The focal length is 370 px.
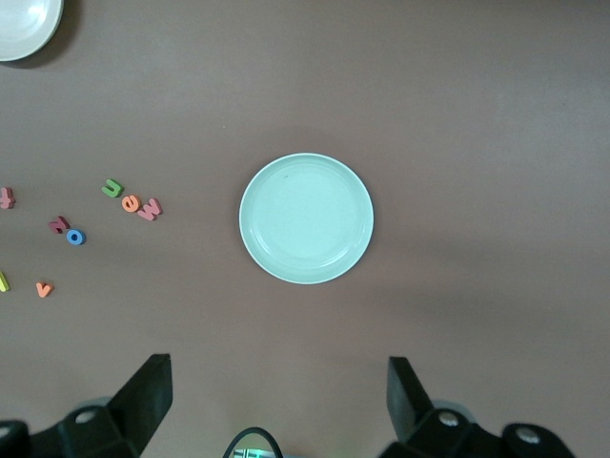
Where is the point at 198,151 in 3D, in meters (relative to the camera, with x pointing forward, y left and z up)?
(0.552, 0.163, 0.119)

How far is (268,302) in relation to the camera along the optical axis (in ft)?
1.991

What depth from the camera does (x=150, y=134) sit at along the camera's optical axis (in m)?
0.549

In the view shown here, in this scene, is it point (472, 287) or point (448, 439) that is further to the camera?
point (472, 287)

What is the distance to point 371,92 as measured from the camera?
0.523 m

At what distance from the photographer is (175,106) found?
53.8cm

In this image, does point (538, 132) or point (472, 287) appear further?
point (472, 287)

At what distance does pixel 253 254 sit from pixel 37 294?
38.6 centimetres

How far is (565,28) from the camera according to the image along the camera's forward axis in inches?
19.53

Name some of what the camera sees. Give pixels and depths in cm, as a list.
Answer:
- green plate (305, 218): 56.7 cm

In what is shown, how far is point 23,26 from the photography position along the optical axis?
0.516m

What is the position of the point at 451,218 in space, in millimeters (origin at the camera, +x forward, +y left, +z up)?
(562, -220, 18)

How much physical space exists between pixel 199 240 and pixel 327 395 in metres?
0.346

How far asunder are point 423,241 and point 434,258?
0.104 feet

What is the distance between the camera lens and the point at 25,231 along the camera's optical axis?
1.946 feet

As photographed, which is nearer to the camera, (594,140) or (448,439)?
(448,439)

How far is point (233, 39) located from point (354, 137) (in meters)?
0.218

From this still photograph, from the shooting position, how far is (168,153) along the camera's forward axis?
1.818 feet
